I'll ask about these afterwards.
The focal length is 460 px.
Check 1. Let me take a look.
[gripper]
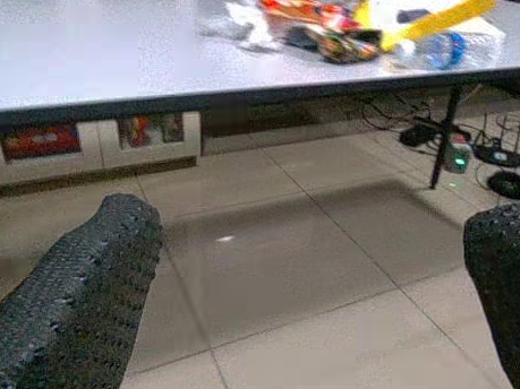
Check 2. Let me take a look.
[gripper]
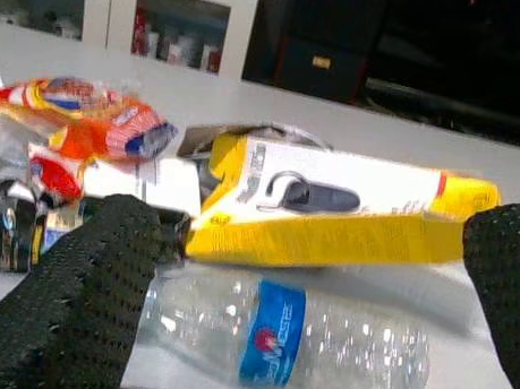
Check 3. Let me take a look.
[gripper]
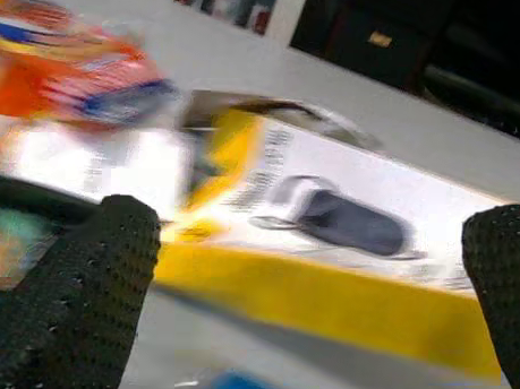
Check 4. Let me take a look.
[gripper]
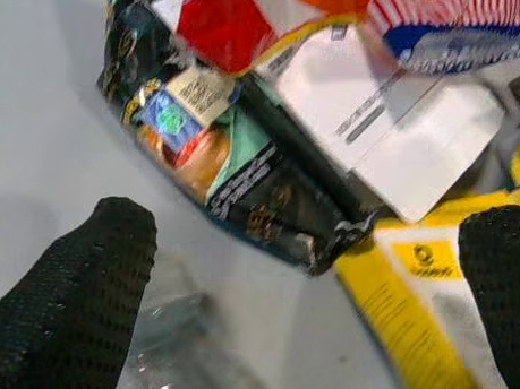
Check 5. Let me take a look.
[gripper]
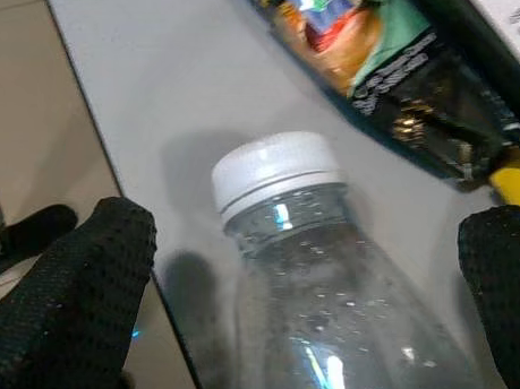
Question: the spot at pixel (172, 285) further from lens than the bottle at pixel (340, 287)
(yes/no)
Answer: yes

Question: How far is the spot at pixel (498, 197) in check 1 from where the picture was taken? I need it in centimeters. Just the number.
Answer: 162.5

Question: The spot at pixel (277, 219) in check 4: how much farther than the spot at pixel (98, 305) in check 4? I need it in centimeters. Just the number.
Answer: 8.6

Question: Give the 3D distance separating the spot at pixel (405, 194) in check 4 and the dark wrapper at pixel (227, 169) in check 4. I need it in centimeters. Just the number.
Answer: 6.3

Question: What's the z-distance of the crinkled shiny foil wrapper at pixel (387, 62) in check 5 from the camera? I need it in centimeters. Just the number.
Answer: 13.1

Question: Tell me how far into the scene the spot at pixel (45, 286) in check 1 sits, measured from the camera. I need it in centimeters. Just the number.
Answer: 6.9

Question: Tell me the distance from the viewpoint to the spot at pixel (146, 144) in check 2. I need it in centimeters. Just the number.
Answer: 32.6

